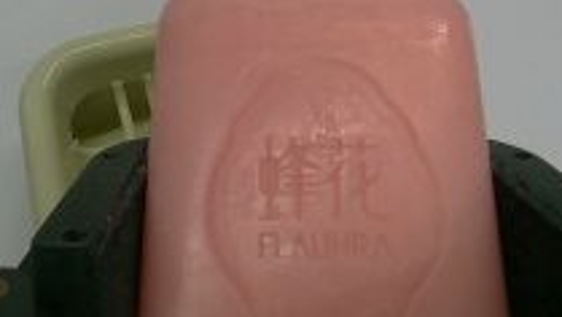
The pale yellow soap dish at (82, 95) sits 15.7cm from the camera.
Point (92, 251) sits 6.7cm from the camera.
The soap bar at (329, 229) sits 7.9cm from the camera.
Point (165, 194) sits 8.2cm from the camera.
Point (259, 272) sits 7.7cm from the camera.
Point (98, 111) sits 16.3cm from the camera.
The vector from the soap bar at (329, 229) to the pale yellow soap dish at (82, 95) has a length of 10.2cm.
